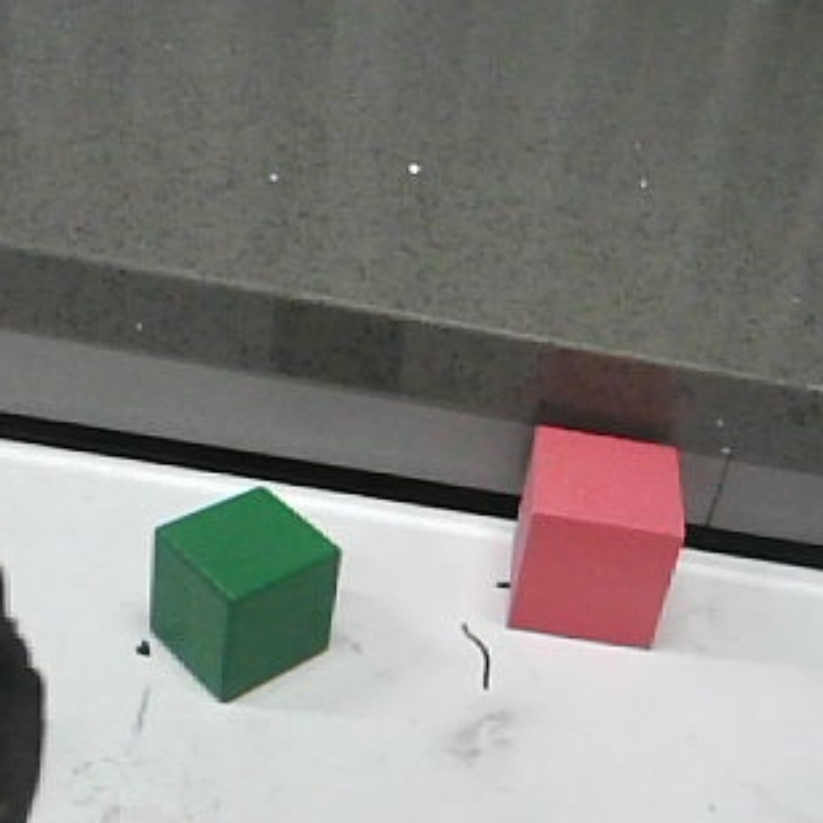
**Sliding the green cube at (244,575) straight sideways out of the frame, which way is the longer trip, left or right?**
right

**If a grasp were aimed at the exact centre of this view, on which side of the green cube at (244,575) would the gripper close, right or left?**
right

